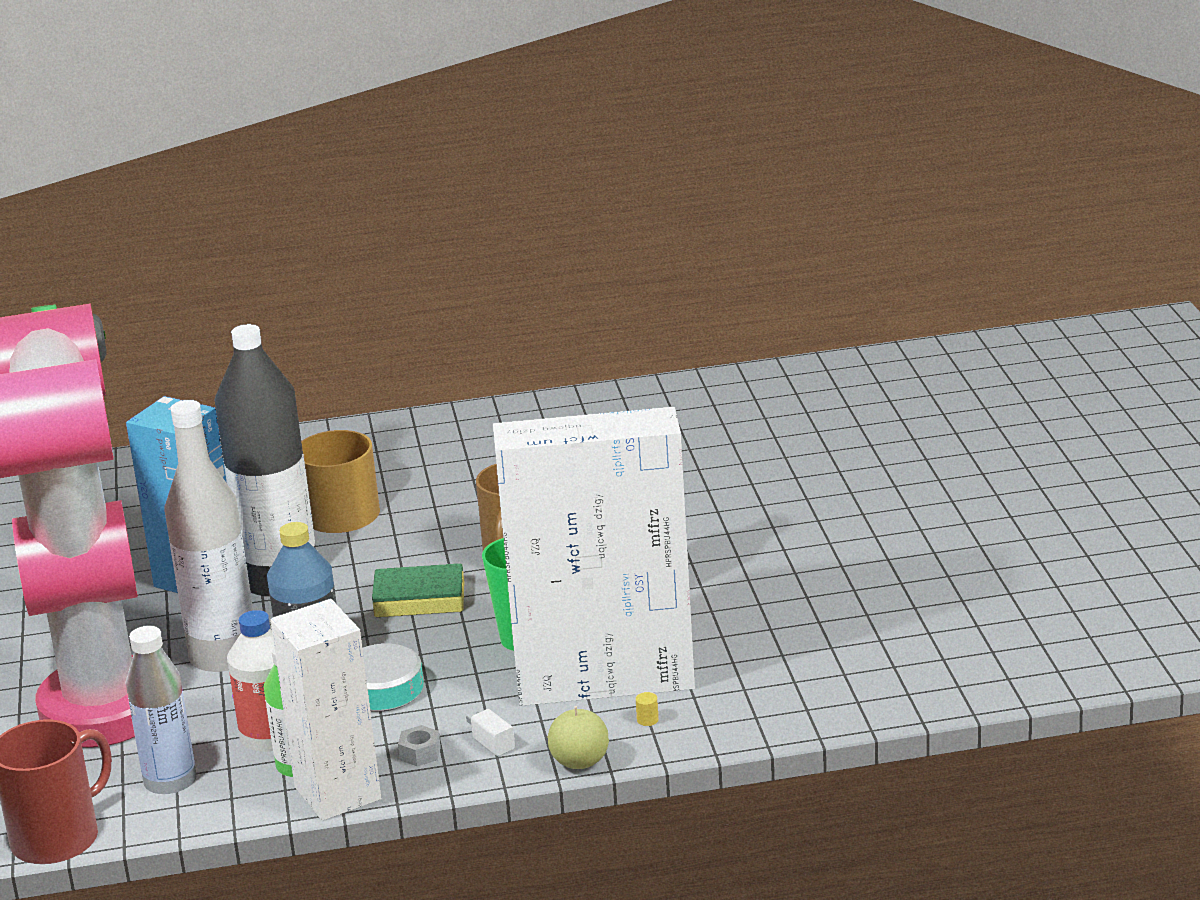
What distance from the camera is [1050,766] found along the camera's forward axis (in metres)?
3.662

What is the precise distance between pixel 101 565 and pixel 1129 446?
4.087ft

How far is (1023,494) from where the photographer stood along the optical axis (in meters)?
3.005

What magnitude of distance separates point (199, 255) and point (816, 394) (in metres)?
2.509

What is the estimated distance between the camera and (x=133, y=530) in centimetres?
306.5

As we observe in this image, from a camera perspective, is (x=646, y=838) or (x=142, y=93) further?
(x=142, y=93)

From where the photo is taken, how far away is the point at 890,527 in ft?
9.703

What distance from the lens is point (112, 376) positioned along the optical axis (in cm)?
498.5

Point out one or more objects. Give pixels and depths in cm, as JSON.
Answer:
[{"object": "box", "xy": [326, 708], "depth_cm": 247.4}, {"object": "sponge", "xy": [418, 590], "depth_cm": 285.0}]

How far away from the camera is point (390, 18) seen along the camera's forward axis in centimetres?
628.7

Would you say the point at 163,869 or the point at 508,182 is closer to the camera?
the point at 163,869

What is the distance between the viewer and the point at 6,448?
2470 mm

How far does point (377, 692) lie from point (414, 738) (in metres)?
0.079

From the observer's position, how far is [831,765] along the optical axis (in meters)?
2.589

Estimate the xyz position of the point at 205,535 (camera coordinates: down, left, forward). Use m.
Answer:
(0.089, 0.412, 2.699)

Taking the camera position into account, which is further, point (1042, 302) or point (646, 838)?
point (1042, 302)

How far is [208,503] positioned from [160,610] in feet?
0.840

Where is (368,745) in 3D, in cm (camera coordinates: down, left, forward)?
(28.8, 22.6, 251.7)
